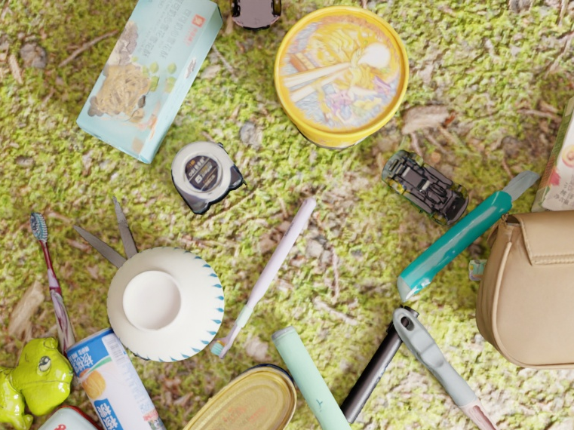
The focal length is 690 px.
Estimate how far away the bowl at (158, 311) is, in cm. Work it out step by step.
Edge pixels: (106, 304), (224, 304)
True size ≈ 11.5 cm
Size in the image = 224 − 106 = 118 px
Depth = focal length × true size ÷ size in the image = 690 × 11.5 ÷ 118 = 67.2 cm
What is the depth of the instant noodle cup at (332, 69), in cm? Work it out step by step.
Edge pixels: (341, 6), (341, 148)
True size ≈ 13.6 cm
Size in the image = 148 − 6 = 142 px
Depth = focal length × true size ÷ size in the image = 690 × 13.6 ÷ 142 = 66.1 cm
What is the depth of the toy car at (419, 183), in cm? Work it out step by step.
Edge pixels: (389, 158), (463, 214)
True size ≈ 9.3 cm
Size in the image = √((463 − 389)² + (214 − 158)²) = 93 px
Depth = focal length × true size ÷ size in the image = 690 × 9.3 ÷ 93 = 69.0 cm
